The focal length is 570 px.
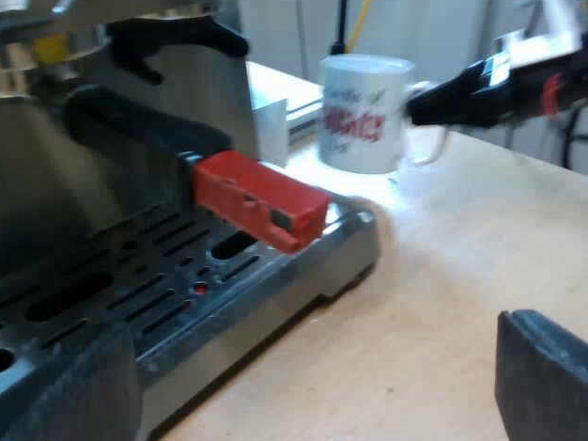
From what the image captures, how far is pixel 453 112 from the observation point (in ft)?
1.439

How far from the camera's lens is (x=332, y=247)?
1.330ft

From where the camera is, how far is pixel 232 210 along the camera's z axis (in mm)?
189

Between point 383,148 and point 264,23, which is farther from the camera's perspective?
point 264,23

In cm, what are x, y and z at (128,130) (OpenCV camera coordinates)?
(-6.1, -3.3, 21.1)

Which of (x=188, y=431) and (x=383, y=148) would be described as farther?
(x=383, y=148)

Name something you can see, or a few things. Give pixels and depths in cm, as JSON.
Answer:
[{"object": "red block", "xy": [262, 200], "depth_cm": 17.9}, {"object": "espresso machine", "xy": [107, 181], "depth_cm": 40.0}]

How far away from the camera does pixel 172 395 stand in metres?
0.315

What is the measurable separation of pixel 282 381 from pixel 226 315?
0.060 m

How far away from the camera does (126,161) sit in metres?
0.217

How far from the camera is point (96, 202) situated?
39.8 cm

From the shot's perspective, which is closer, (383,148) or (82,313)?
(82,313)

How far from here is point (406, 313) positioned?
16.64 inches

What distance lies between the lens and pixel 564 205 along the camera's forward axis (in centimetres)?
56.6

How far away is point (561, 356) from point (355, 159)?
1.306 ft

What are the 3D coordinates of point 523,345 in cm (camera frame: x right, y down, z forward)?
(4.2, 2.3, 10.3)

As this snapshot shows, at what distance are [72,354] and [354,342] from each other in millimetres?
311

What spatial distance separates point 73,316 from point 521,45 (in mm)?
344
